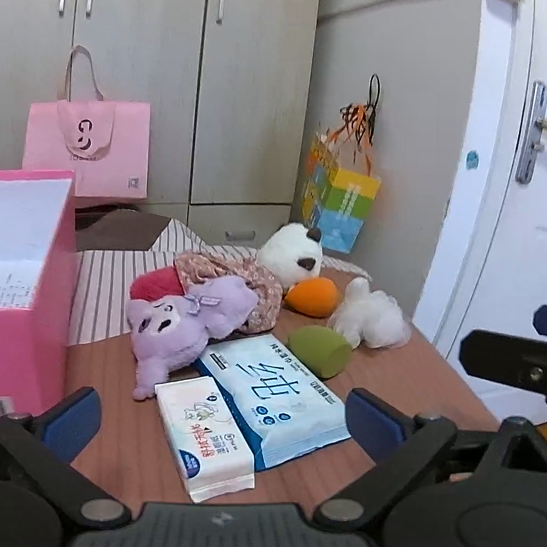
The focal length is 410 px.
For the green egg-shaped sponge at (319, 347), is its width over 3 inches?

no

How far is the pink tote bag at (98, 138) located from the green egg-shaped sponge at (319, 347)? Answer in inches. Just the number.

32.8

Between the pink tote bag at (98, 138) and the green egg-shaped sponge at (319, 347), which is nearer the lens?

green egg-shaped sponge

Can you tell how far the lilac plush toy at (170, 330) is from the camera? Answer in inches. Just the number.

11.7

